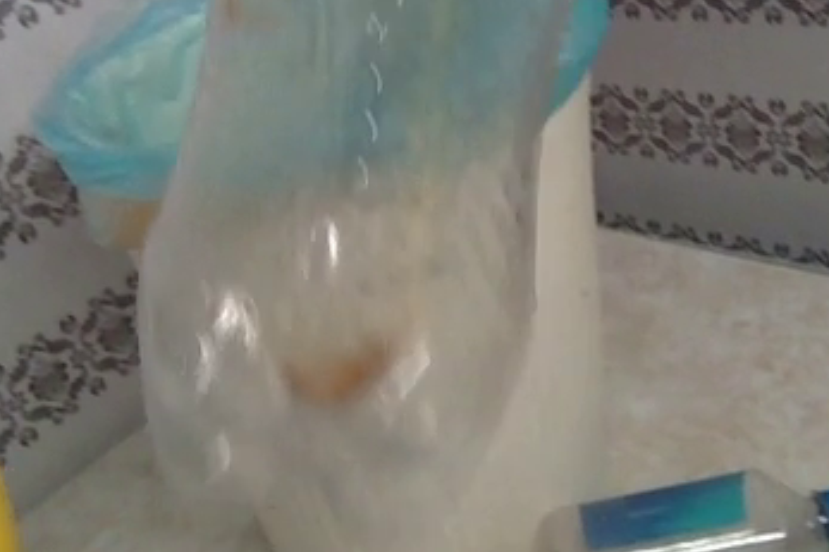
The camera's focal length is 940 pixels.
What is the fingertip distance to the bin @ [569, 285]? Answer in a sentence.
The gap between the jaw tips and the bin @ [569, 285] is about 0.369 metres.
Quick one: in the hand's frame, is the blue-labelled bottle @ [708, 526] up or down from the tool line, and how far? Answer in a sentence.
The up/down offset of the blue-labelled bottle @ [708, 526] from the tool axis, in the gripper frame, is 0.292 metres down.
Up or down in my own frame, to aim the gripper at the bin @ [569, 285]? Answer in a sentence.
For pointing at the bin @ [569, 285], the required vertical shift in the end effector's frame is down.
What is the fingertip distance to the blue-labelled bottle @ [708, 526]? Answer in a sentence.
The gap between the jaw tips and the blue-labelled bottle @ [708, 526] is about 0.423 metres.
